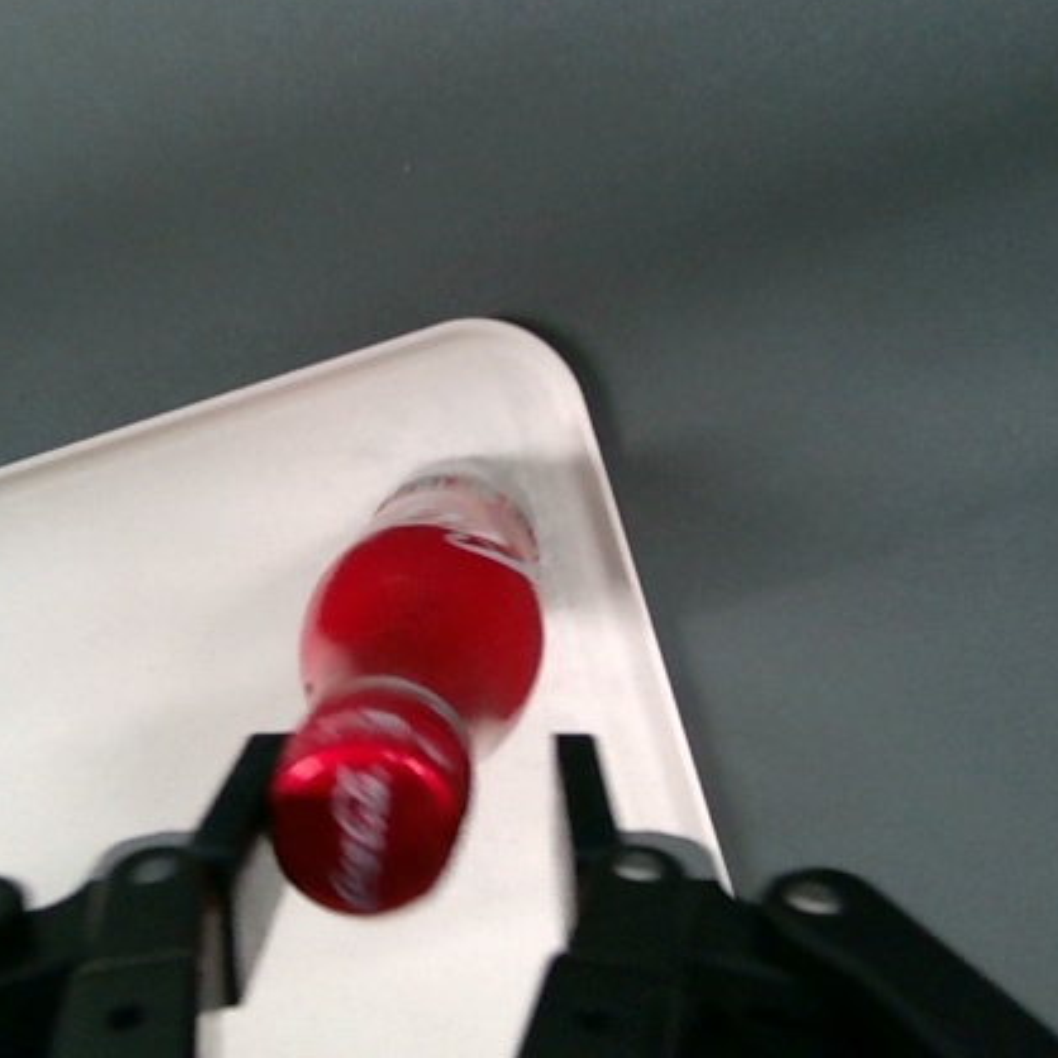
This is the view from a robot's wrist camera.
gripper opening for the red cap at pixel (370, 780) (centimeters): 2.4
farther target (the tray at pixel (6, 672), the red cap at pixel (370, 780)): tray
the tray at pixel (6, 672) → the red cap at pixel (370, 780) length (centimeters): 26.5
